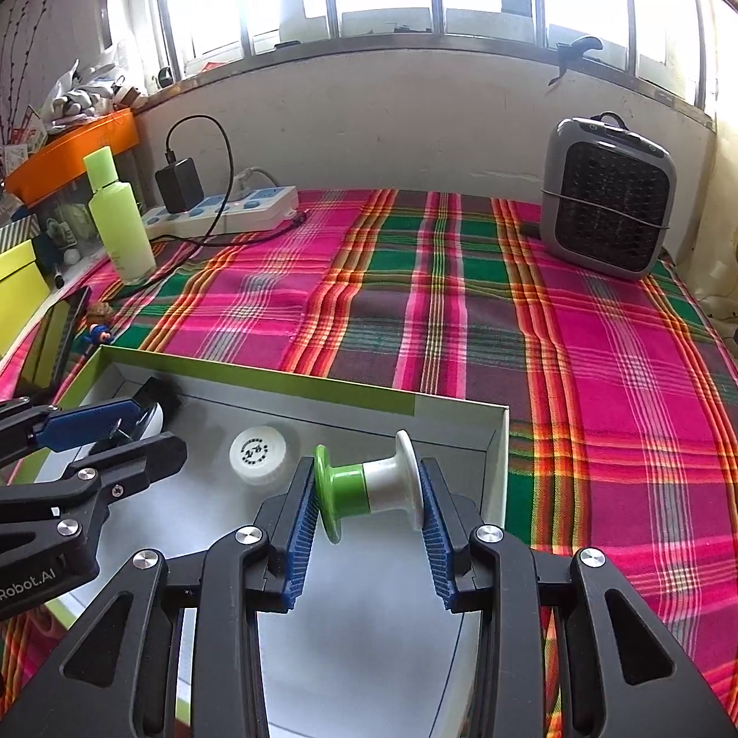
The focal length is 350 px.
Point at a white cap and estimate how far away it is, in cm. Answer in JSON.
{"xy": [258, 455], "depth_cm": 14.1}
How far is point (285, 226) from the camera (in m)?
0.338
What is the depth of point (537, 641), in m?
0.044
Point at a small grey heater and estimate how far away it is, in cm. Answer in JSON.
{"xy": [608, 180], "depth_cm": 18.7}
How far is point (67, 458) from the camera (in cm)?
15.7
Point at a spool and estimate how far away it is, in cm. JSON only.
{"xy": [381, 485], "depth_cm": 10.1}
